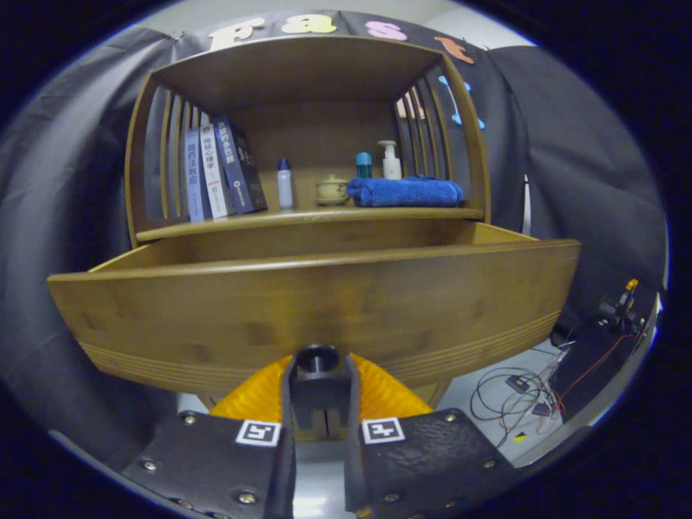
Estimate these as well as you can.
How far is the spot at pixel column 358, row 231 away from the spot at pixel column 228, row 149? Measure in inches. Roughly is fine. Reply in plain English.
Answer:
The direct distance between the spot at pixel column 358, row 231 and the spot at pixel column 228, row 149 works out to 13 inches.
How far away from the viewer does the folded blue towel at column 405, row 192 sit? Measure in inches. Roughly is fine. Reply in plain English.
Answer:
As far as I can tell, the folded blue towel at column 405, row 192 is 14 inches from the camera.
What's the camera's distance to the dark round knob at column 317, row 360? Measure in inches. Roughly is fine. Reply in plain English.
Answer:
Looking through the camera, the dark round knob at column 317, row 360 is about 5 inches away.
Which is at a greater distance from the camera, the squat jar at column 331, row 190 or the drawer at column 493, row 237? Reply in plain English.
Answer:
Looking at the squat jar at column 331, row 190 and the drawer at column 493, row 237, the one further back is the squat jar.
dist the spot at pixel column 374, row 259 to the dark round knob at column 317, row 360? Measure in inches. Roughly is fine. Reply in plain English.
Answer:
Straight-line distance, the spot at pixel column 374, row 259 to the dark round knob at column 317, row 360: 3 inches.
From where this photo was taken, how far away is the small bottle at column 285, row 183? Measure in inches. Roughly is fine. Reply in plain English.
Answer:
From the lens, the small bottle at column 285, row 183 is about 20 inches away.
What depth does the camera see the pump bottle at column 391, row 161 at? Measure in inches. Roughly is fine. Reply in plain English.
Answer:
In camera coordinates, the pump bottle at column 391, row 161 has a depth of 21 inches.
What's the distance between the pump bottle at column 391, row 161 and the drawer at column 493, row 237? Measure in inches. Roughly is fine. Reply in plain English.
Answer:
Between the pump bottle at column 391, row 161 and the drawer at column 493, row 237, the distance is 14 inches.
